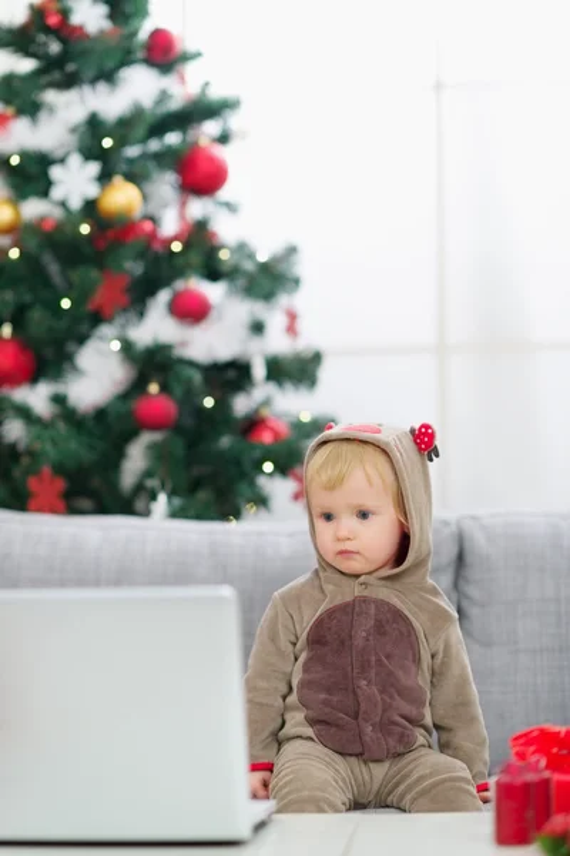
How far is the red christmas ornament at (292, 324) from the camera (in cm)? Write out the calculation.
Endpoints: (291, 308), (291, 338)
True size: about 8.1 cm
Size in the image = 338 - 308 = 30 px
Focal length: about 1360 px
Distance = focal length * true size / size in the image = 1360 * 8.1 / 30 = 367.2 cm
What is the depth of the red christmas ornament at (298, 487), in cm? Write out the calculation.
Endpoints: (295, 467), (298, 502)
True size: about 9.0 cm
Size in the image = sqrt((298 - 295)^2 + (502 - 467)^2) = 35 px
Distance = focal length * true size / size in the image = 1360 * 9.0 / 35 = 349.7 cm
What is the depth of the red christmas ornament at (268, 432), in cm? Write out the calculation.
Endpoints: (247, 433), (290, 433)
True size: about 10.9 cm
Size in the image = 290 - 247 = 43 px
Distance = focal length * true size / size in the image = 1360 * 10.9 / 43 = 344.7 cm
